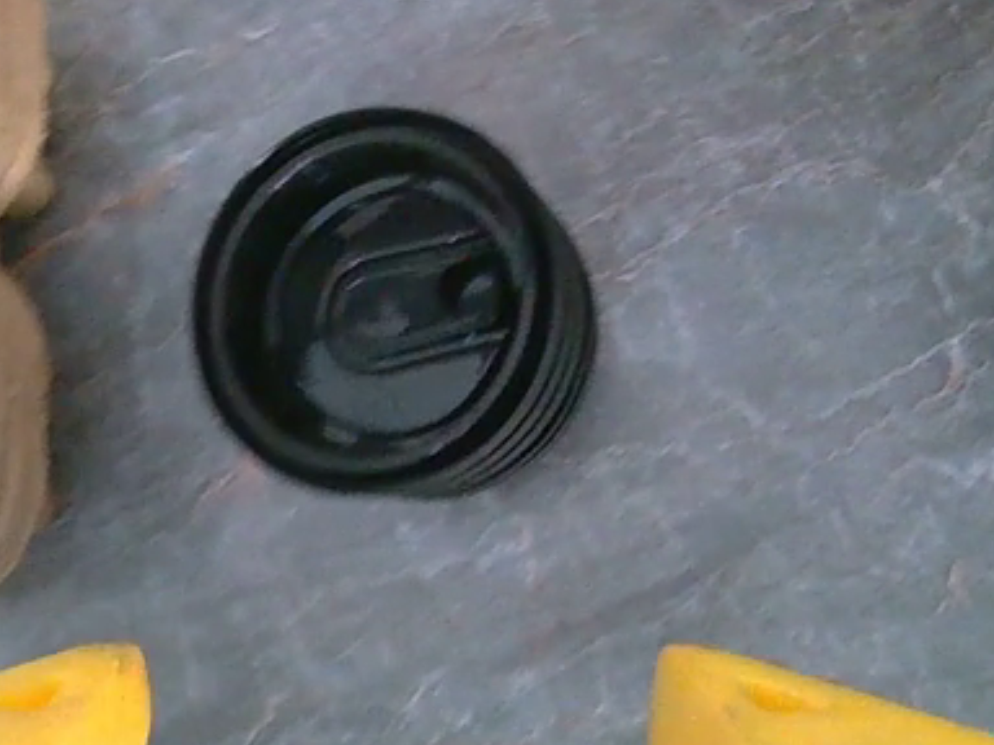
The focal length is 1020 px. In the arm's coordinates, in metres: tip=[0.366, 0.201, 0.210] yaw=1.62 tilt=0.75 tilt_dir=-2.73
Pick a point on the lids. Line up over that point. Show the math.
Lids: pixel (394, 303)
Going straight down, the gripper lands at: (622, 605)
Error right in the image ≈ -0.045 m
Error up in the image ≈ 0.073 m
Image right, in the arm's axes = (cos(yaw), sin(yaw)) = (cos(1.62), sin(1.62)) = (-0.049, 0.999)
Image up, in the arm's axes = (-sin(yaw), cos(yaw)) = (-0.999, -0.049)
Move = error right · image right + error up · image up = -0.045 · (-0.049, 0.999) + 0.073 · (-0.999, -0.049) = (-0.071, -0.049) m
Target = tip + move = (0.366, 0.201) + (-0.071, -0.049) = (0.295, 0.152) m
Distance to move = √((-0.071)² + (-0.049)²) = 0.086 m
Lined up already (within 0.02 m)? 0.086 ≥ 0.02, so no
